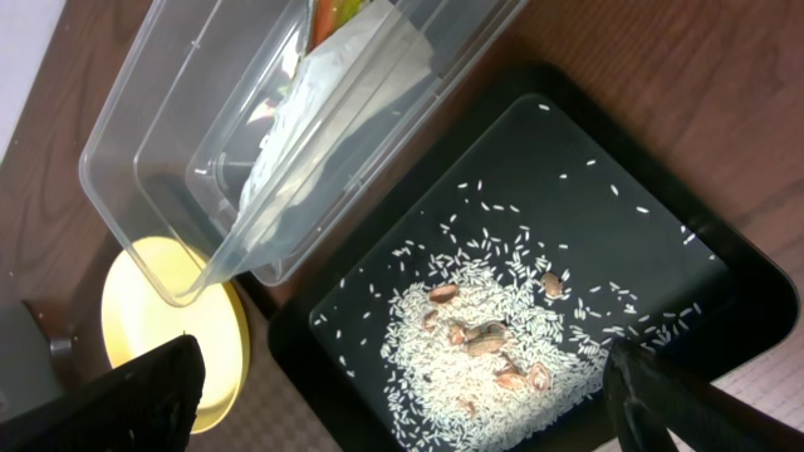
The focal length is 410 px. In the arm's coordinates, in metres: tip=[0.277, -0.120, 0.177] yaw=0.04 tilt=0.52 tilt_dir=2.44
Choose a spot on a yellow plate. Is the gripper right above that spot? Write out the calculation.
Yellow plate: at (143, 322)
Where the gripper would land: (509, 255)
Offset right in the picture ≈ -0.357 m
Offset up in the picture ≈ -0.093 m
Picture right, in the arm's axes = (cos(yaw), sin(yaw)) = (cos(0.04), sin(0.04)) = (0.999, 0.040)
Picture up, in the arm's axes = (-sin(yaw), cos(yaw)) = (-0.040, 0.999)
Move = offset right × picture right + offset up × picture up = -0.357 × (0.999, 0.040) + (-0.093) × (-0.040, 0.999) = (-0.353, -0.107) m
Goal = tip + move = (0.277, -0.120) + (-0.353, -0.107) = (-0.076, -0.227) m
Length of the move = √((-0.353)² + (-0.107)²) = 0.369 m
Lined up (within 0.02 m)? 0.369 ≥ 0.02, so no
